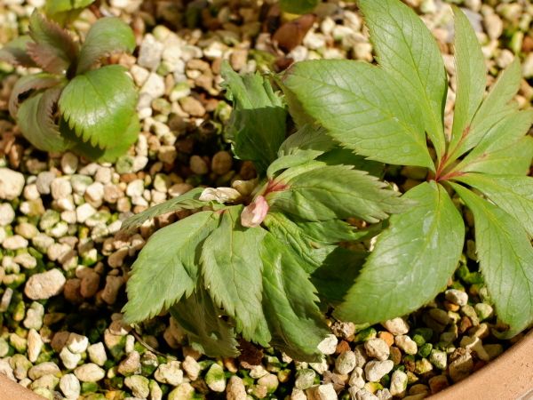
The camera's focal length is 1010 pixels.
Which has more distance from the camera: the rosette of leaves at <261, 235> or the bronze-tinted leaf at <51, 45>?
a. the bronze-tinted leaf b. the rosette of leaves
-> a.
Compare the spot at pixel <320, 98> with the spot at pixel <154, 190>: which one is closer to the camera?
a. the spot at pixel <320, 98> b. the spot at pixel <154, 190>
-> a.
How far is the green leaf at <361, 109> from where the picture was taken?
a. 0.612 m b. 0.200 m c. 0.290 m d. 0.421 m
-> c.
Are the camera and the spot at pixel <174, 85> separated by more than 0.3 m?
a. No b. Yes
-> b.
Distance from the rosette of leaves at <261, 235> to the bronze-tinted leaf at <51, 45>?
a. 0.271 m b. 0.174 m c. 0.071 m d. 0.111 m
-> d.
